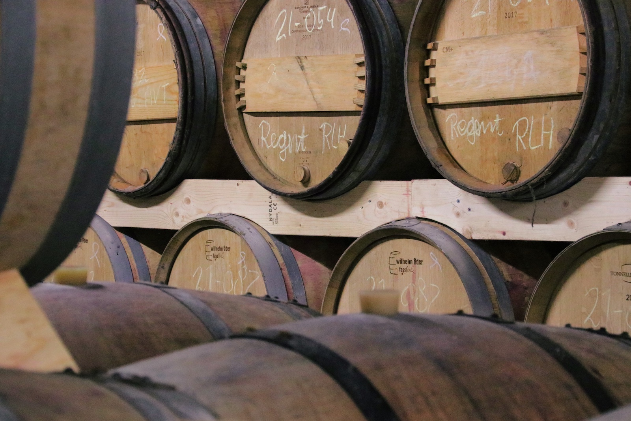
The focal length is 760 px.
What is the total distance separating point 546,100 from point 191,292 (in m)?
1.37

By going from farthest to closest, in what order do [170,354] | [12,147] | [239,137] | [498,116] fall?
1. [239,137]
2. [498,116]
3. [170,354]
4. [12,147]

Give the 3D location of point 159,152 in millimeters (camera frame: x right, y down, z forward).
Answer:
(-825, -309, 4035)

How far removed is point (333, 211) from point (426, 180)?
20.1 inches

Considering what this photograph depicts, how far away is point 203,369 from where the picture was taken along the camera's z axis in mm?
1348

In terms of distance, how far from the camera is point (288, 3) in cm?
344

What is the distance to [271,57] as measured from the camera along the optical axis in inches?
137

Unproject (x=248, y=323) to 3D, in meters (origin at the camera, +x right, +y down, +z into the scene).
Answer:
(-0.21, 0.35, 2.38)

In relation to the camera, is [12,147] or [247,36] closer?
[12,147]

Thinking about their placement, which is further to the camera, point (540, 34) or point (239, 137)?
point (239, 137)

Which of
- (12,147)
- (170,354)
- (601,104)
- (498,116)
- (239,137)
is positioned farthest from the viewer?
(239,137)

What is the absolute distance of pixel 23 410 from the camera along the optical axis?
2.92 feet

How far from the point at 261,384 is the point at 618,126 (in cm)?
164

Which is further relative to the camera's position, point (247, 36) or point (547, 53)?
point (247, 36)

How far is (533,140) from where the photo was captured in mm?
2674

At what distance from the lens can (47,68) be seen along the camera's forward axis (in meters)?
1.06

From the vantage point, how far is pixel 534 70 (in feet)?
8.64

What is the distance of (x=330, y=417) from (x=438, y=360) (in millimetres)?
296

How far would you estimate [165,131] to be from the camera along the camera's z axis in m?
4.00

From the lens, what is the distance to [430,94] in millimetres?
3008

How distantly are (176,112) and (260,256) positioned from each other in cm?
93

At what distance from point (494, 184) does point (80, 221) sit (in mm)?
1913

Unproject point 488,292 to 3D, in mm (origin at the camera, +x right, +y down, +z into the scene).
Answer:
(624, 296, 2752)
